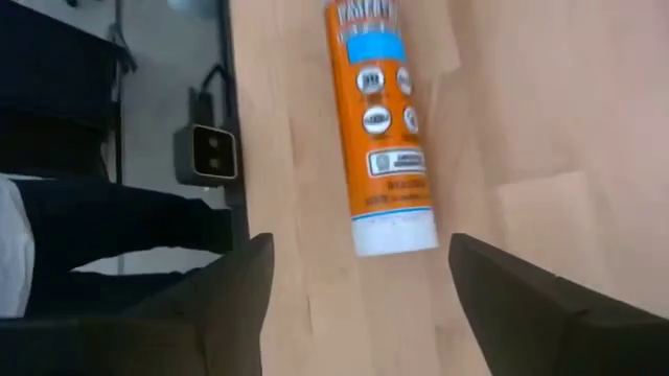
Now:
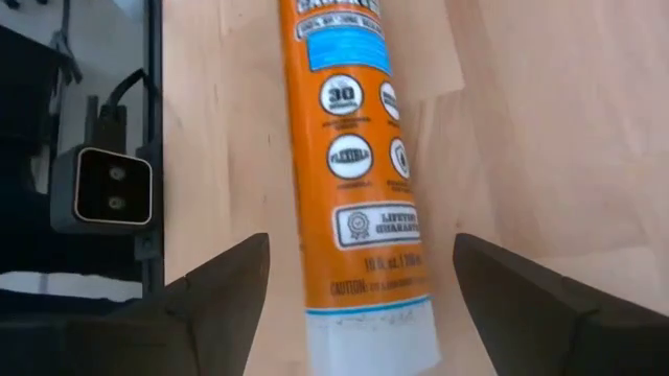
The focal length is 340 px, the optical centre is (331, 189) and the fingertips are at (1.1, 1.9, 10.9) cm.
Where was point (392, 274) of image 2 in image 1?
[404, 191]
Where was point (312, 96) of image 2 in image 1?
[351, 81]
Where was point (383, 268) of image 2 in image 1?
[398, 188]
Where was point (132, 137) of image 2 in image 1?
[217, 116]
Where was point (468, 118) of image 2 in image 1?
[463, 89]
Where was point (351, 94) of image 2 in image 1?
[377, 79]
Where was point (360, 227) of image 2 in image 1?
[383, 163]
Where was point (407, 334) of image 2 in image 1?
[414, 227]
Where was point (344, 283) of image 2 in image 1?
[374, 197]
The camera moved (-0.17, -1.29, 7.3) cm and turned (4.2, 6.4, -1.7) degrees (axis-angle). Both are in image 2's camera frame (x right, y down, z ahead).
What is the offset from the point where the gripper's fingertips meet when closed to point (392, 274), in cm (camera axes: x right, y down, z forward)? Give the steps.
In image 1: (404, 191)
Lens distortion: small
Without the rotation = (404, 191) rotated by (-4.2, -6.4, 1.7) degrees = (365, 217)
Shift in y = 217 - 274 = -57 px
Pixels from centre = 217 - 189 = 28 px
Depth = (focal length * move down - pixels from centre * move ahead) / shift = (340 * (-1.29) - 28 * 7.3) / (-57) = (-438.6 - 204.4) / (-57) = -643 / (-57) = 11.3 cm
Right of the camera = (x - centre x) * depth / focal length = (392 - 331) * 11.3 / 340 = 2.0 cm
Down from the camera = (y - centre y) * depth / focal length = (274 - 189) * 11.3 / 340 = 2.8 cm
Offset = (right, down, depth) - fingertips = (2.0, 2.8, 11.3) - (1.1, 1.9, 10.9) = (0.9, 0.9, 0.4) cm
If I closed now, would that point be between the fingertips? maybe
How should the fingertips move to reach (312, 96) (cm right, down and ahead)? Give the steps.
In image 1: (351, 81)
Lens distortion: small
Without the rotation = (351, 81) rotated by (-4.2, -6.4, 1.7) degrees = (316, 108)
Shift in y = 108 - 96 = 12 px
Pixels from centre = 108 - 189 = -81 px
Depth = (focal length * move down - pixels from centre * move ahead) / shift = (340 * (-1.29) - (-81) * 7.3) / 12 = (-438.6 - (-591.3)) / 12 = 152.7 / 12 = 12.7 cm
Right of the camera = (x - centre x) * depth / focal length = (312 - 331) * 12.7 / 340 = -0.7 cm
Down from the camera = (y - centre y) * depth / focal length = (96 - 189) * 12.7 / 340 = -3.5 cm
Offset = (right, down, depth) - fingertips = (-0.7, -3.5, 12.7) - (1.1, 1.9, 10.9) = (-1.8, -5.4, 1.8) cm
If I closed now, would that point be between the fingertips? no
